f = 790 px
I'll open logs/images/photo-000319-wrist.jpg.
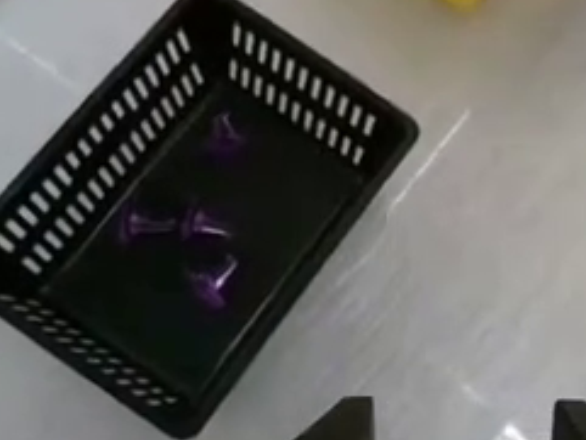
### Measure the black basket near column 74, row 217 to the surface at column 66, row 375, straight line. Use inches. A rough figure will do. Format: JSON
{"answer_in": 3}

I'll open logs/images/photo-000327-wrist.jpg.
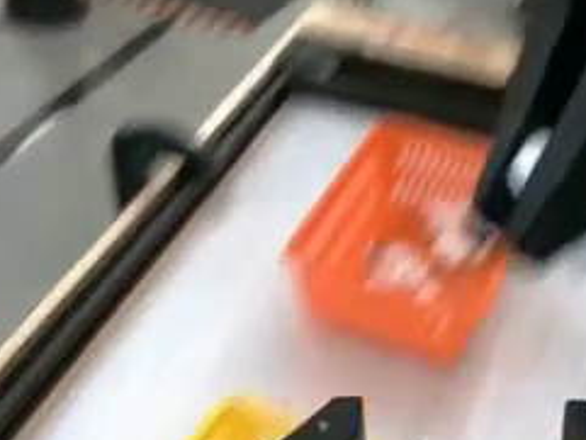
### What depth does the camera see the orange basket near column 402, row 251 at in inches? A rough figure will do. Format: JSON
{"answer_in": 19}

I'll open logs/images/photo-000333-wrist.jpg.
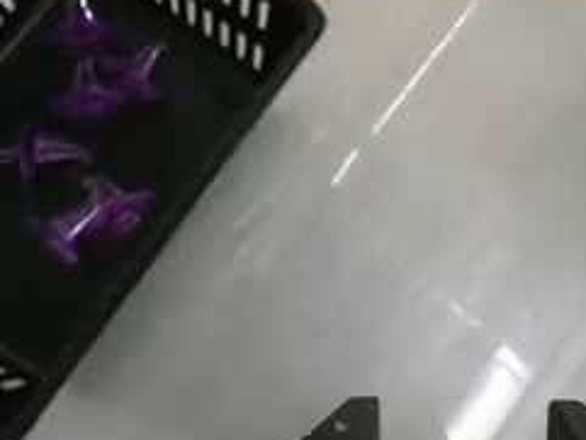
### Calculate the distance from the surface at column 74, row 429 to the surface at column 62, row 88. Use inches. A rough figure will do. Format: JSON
{"answer_in": 5}

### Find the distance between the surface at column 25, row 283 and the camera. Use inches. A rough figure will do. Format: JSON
{"answer_in": 11}

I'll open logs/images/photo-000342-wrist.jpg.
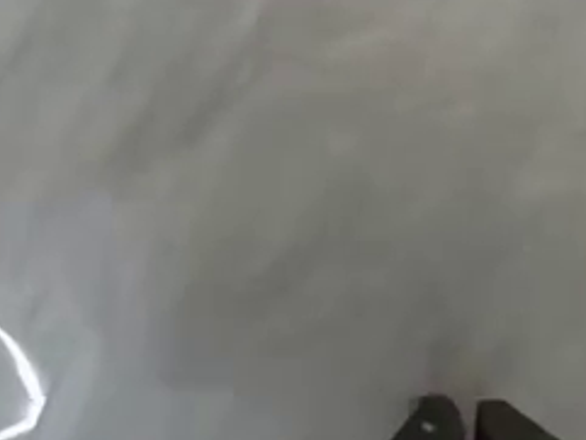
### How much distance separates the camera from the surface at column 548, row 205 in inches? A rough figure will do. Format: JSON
{"answer_in": 4}

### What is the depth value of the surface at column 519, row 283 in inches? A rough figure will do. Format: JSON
{"answer_in": 4}

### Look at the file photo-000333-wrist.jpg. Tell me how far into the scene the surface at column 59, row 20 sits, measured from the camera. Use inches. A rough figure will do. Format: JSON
{"answer_in": 12}

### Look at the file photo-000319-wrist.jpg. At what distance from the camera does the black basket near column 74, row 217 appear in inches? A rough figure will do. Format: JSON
{"answer_in": 14}

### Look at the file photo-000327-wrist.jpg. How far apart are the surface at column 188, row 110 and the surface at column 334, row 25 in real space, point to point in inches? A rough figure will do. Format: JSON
{"answer_in": 60}

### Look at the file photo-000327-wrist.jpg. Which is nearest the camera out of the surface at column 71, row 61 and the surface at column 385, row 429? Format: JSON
{"answer": "surface at column 385, row 429"}

